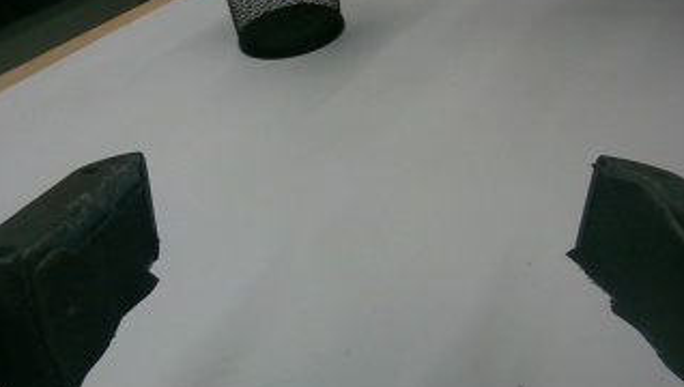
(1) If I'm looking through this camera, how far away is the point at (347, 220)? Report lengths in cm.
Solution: 20.7 centimetres.
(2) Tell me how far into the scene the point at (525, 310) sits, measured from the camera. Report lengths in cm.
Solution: Roughly 16.2 centimetres from the viewpoint.
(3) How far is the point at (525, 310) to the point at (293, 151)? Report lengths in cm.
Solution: Somewhere around 14.2 centimetres.
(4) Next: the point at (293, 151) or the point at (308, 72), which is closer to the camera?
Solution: It's the point at (293, 151).
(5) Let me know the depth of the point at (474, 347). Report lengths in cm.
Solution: 15.5 centimetres from the camera.
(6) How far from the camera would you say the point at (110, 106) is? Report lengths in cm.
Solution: Maybe 32.5 centimetres.
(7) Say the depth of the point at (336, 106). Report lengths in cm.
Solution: Its depth is about 28.0 centimetres.
